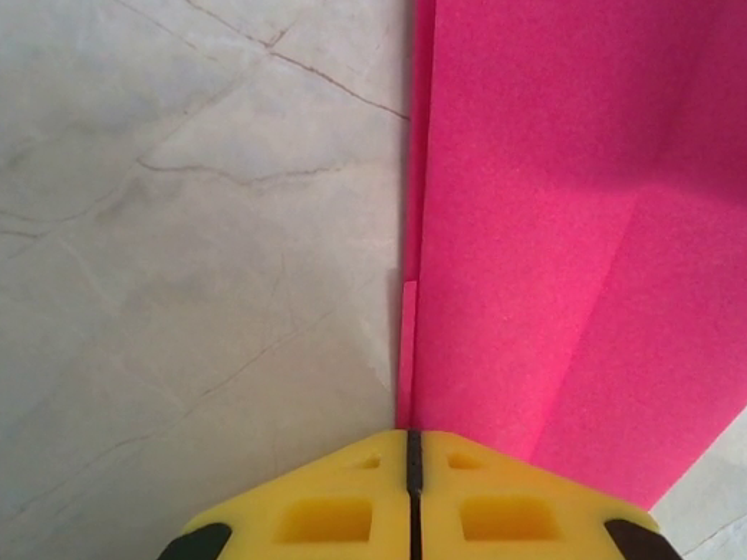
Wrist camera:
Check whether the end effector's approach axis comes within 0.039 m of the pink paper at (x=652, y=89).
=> No.
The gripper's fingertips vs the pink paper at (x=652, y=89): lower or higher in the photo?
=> Lower.
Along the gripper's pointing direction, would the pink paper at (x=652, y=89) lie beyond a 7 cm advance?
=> No.
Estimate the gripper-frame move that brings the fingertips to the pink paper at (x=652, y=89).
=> 0.044 m to the right, 0.053 m up and 0.038 m forward.
